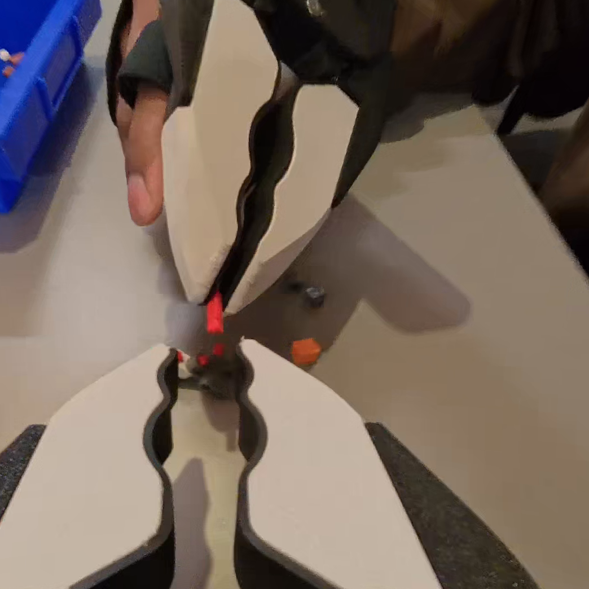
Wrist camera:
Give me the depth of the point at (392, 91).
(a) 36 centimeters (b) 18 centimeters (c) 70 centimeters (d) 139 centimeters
a
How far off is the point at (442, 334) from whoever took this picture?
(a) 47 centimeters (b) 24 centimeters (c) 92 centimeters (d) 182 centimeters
b
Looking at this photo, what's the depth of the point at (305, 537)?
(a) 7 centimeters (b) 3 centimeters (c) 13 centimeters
a
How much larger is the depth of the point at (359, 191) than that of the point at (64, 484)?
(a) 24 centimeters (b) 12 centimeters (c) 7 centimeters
a
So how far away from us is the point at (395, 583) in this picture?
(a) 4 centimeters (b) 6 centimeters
b
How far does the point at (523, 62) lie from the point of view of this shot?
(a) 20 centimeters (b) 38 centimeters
b
